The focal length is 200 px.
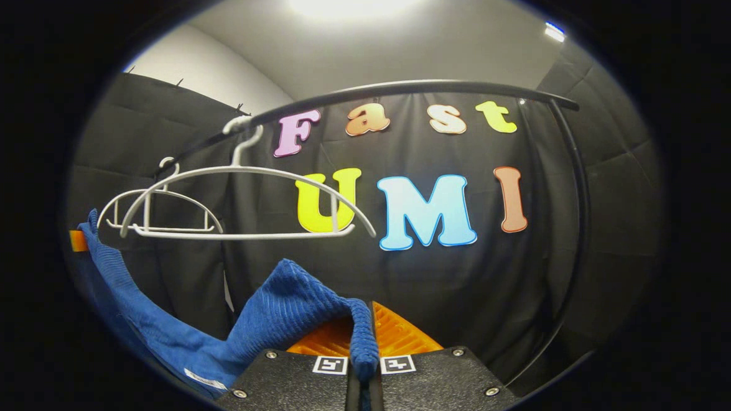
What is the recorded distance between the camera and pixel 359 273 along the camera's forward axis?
703 mm

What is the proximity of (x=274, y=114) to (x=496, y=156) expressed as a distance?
0.857 m

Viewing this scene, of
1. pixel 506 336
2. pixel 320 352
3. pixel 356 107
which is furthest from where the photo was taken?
pixel 356 107

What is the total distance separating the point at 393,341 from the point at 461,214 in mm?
687

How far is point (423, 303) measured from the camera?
2.070 ft

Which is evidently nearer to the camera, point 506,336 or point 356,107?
point 506,336

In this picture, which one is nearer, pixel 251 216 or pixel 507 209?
pixel 507 209

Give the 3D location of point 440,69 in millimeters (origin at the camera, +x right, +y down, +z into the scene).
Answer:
(882, -1831, 1715)

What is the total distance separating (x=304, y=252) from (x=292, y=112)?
674mm

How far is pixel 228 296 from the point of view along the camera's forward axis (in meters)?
0.774

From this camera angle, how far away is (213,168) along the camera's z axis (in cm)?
20.0

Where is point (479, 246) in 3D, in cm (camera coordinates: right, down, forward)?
(42.4, 17.0, 64.3)

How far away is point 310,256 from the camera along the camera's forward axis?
2.484ft

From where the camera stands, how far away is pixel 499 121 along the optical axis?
2.520 feet

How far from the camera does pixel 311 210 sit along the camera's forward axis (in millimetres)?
835

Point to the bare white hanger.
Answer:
(244, 201)

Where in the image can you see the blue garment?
[275, 313]

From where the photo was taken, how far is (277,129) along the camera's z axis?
1.024 metres

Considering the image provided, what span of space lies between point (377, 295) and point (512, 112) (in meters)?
1.253
